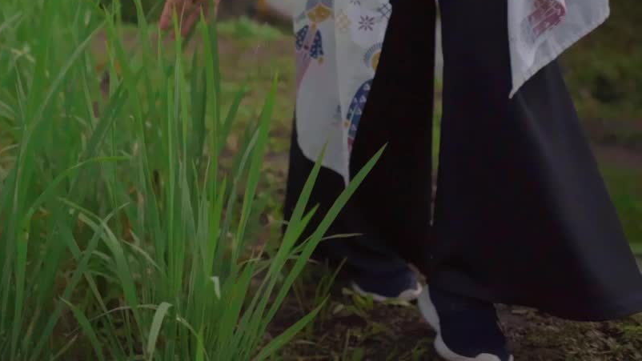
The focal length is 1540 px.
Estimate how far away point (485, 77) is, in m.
2.263
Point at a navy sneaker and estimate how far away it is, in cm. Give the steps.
Position in the image: (463, 327)
Edge pixels: (419, 296), (512, 360)
Size in pixels = √((512 − 419)² + (360 − 296)²) = 113 px
Physical size ≈ 17.0 cm
Depth = focal length × physical size ÷ size in pixels = 1540 × 17.0 ÷ 113 = 231.7 cm
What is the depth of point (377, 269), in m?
2.592
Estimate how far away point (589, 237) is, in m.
2.254
